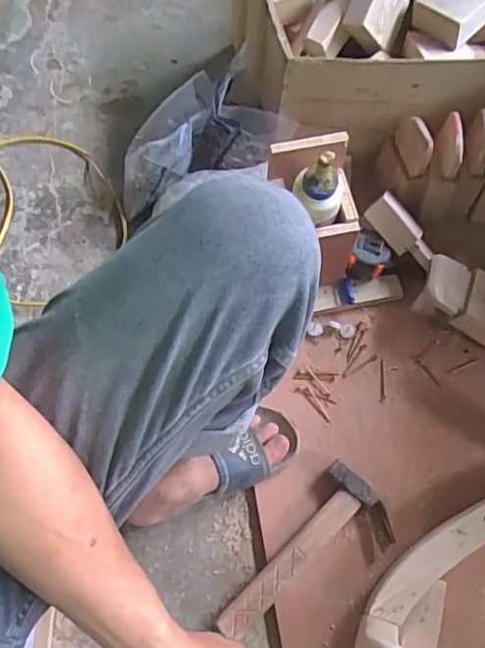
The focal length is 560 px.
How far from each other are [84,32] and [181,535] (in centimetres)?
94.3

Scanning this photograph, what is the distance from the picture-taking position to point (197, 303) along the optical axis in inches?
14.06

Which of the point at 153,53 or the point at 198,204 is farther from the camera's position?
the point at 153,53

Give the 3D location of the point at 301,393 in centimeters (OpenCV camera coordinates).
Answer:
(8.3, 10.1, 77.8)

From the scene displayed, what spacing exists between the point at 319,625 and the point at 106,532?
1.257 feet

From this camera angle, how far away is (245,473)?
2.260ft

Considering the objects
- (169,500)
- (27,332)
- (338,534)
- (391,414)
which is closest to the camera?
(27,332)

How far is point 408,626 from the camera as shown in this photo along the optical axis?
612 millimetres

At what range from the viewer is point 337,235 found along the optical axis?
0.722 metres

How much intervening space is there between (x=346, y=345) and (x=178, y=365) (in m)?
0.474

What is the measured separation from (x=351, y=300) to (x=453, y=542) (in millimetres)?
357

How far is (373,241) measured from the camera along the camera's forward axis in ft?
2.652

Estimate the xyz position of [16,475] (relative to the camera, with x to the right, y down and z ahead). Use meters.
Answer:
(-0.151, 0.101, 0.361)

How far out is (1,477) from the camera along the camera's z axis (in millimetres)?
360

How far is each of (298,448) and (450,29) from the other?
622 mm

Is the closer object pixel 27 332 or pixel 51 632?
pixel 27 332

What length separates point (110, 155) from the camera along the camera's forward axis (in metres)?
0.964

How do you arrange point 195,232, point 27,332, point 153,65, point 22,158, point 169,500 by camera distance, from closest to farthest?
point 195,232
point 27,332
point 169,500
point 22,158
point 153,65

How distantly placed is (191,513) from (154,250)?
0.460 meters

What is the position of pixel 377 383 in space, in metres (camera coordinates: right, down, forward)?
(0.192, 0.086, 0.789)

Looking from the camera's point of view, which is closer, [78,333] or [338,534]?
[78,333]

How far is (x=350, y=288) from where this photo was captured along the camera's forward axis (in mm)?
825

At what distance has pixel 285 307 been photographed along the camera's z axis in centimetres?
36.8
